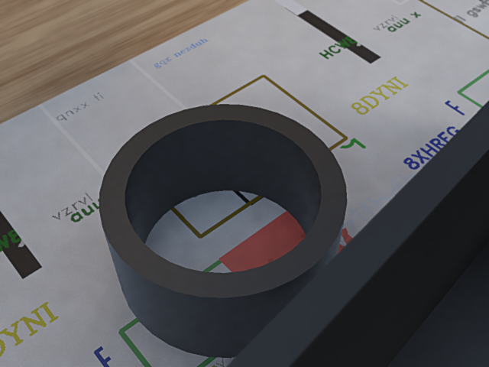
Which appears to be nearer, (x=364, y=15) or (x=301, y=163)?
(x=301, y=163)

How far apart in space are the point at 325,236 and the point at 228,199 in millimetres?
82

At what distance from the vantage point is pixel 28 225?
28.8 centimetres

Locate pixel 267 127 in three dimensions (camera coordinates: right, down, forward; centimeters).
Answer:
(1.0, -2.4, 26.1)

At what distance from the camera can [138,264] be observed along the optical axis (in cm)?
21.8

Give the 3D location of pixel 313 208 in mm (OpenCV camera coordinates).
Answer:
(29, 10, 260)

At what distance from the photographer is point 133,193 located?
0.829ft

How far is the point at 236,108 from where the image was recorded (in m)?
0.268

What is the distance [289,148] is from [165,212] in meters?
0.070

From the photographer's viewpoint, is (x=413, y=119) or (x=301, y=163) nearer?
(x=301, y=163)

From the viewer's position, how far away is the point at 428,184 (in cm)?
14.7

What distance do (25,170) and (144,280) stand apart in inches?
4.97

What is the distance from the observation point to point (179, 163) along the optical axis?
0.904 ft

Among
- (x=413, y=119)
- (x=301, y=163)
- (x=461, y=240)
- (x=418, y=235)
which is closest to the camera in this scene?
(x=418, y=235)

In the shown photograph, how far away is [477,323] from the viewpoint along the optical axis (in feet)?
0.825

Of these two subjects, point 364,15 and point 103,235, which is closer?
point 103,235

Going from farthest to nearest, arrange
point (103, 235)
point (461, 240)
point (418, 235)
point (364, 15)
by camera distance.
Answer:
point (364, 15) → point (103, 235) → point (461, 240) → point (418, 235)

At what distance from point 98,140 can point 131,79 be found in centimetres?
5.0

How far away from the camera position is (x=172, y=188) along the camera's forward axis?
0.933ft

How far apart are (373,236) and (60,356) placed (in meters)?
0.160

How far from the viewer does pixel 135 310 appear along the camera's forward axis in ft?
0.819

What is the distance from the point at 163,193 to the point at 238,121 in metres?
0.050

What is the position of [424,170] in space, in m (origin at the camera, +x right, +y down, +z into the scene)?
(0.044, -0.003, 0.150)
